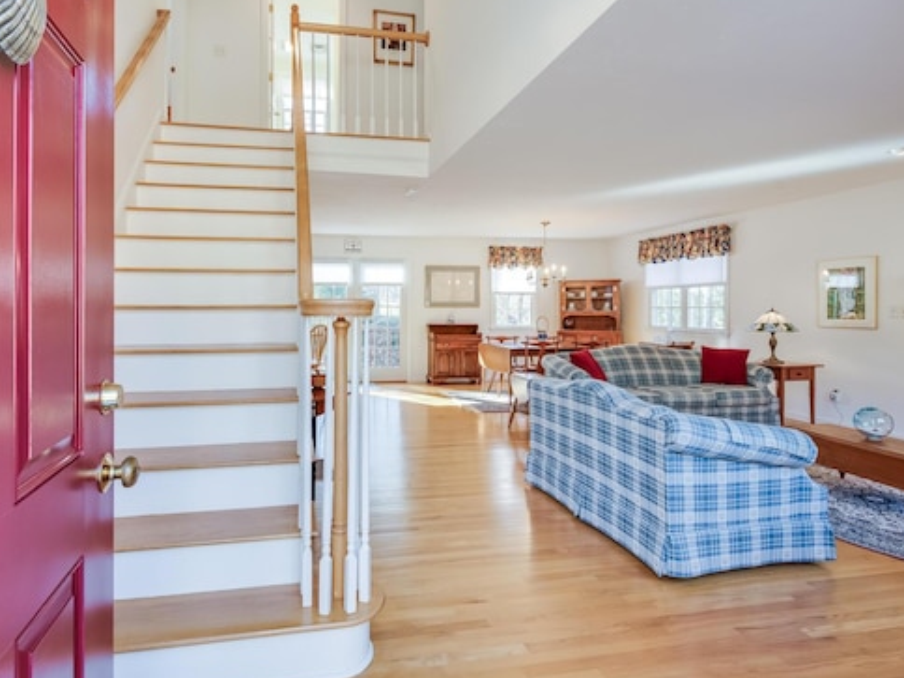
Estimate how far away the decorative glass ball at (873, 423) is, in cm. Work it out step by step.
Edges: (852, 423), (894, 423)
Actual span ≈ 25.5 cm
Span in the image = 894 − 852 = 42 px
Focal length ≈ 560 px
Depth = focal length × actual span ÷ span in the image = 560 × 25.5 ÷ 42 = 340.0 cm
